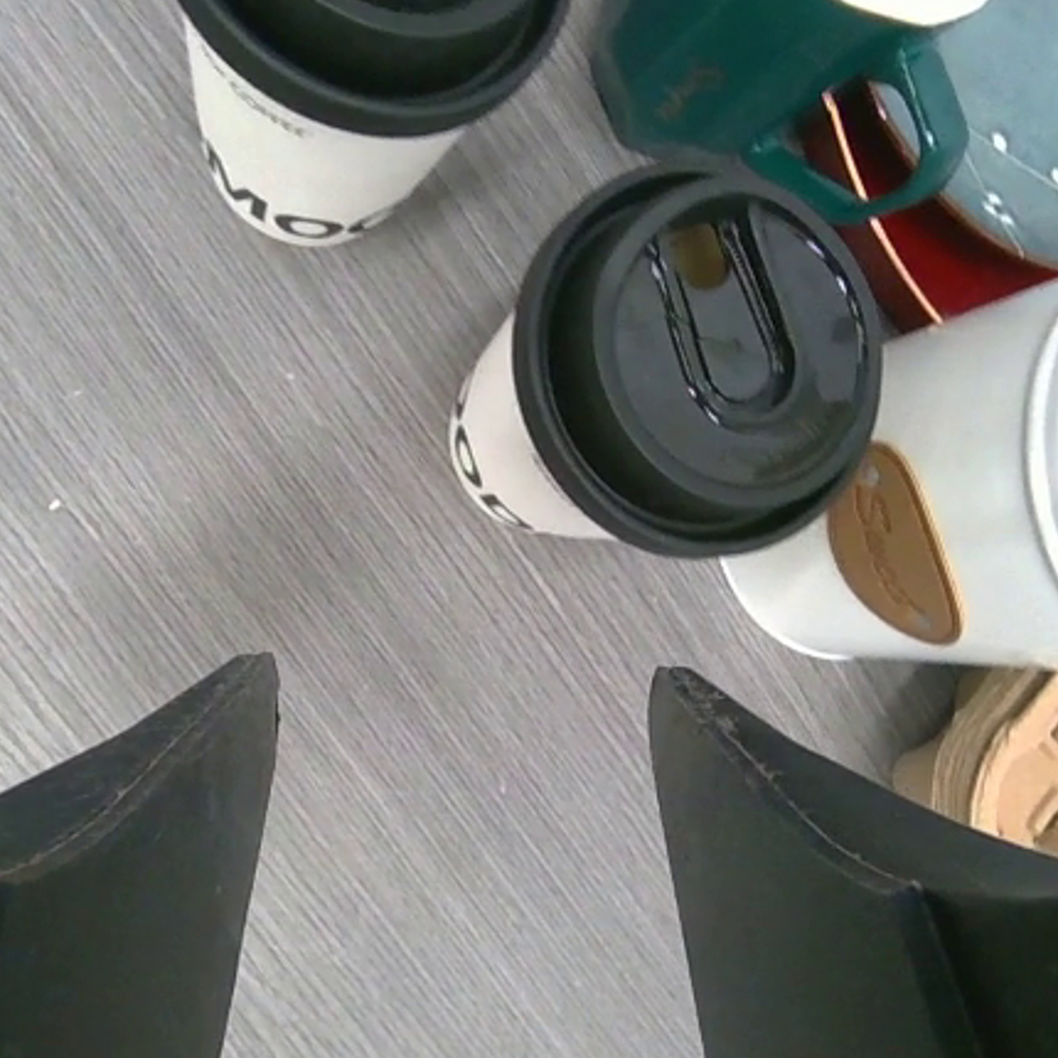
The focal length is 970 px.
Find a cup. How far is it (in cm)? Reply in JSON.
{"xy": [672, 394], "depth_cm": 19.7}
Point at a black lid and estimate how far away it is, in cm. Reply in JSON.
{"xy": [377, 38], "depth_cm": 18.2}
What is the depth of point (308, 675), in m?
0.294
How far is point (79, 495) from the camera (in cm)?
27.7
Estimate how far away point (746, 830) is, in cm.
9.7
